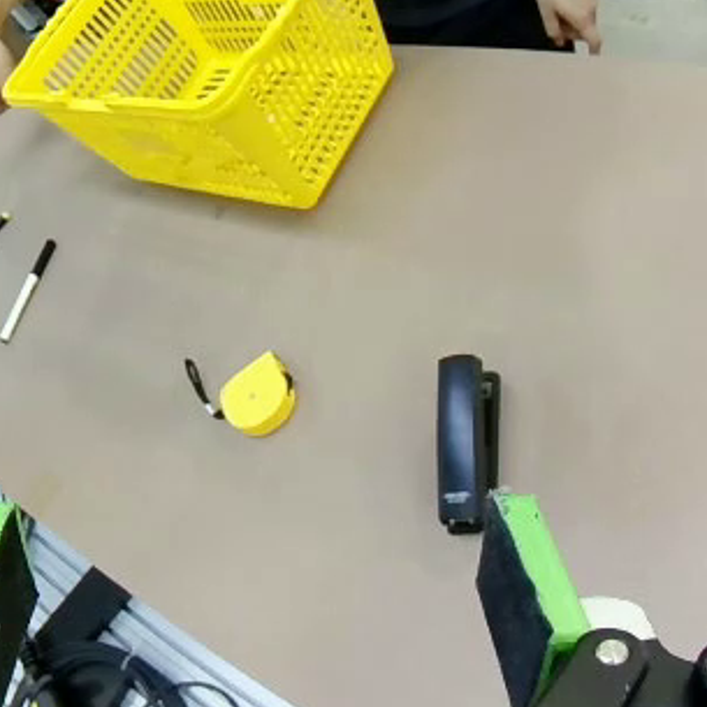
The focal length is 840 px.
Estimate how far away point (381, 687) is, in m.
0.50
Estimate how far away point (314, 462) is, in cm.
63.2
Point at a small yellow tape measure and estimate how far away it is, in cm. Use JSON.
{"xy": [256, 395], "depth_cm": 67.1}
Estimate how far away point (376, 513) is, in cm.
58.0
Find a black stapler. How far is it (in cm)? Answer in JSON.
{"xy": [464, 439], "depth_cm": 52.6}
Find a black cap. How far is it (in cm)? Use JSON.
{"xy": [47, 256], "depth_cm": 97.7}
